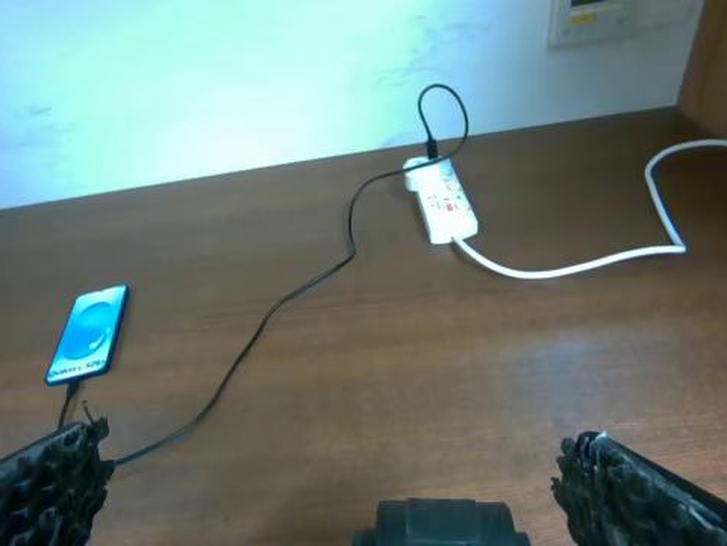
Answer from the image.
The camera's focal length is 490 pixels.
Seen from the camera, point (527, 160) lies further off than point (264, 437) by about 35cm.
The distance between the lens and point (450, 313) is 57cm.
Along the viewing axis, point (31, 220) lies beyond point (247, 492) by 45cm.
